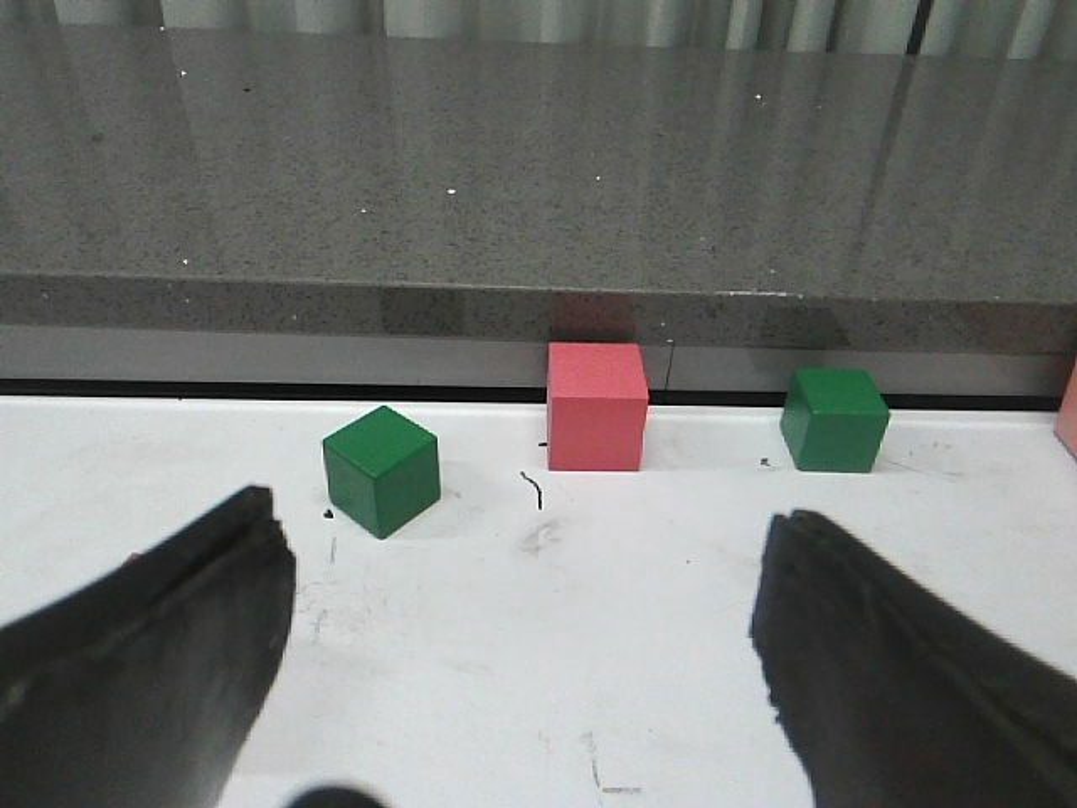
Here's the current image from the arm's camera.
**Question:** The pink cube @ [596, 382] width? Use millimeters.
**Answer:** 60

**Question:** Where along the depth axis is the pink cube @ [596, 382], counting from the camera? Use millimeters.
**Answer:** 508

